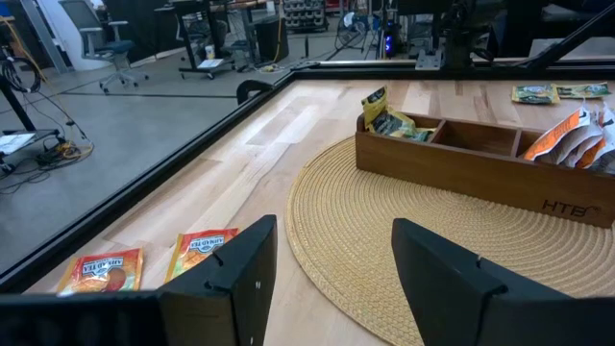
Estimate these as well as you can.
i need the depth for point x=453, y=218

Point x=453, y=218 sits about 0.29 metres away.

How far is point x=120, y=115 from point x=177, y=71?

approx 1.56 metres

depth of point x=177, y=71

4.49 metres or so.

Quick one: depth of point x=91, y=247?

Maybe 0.31 metres.

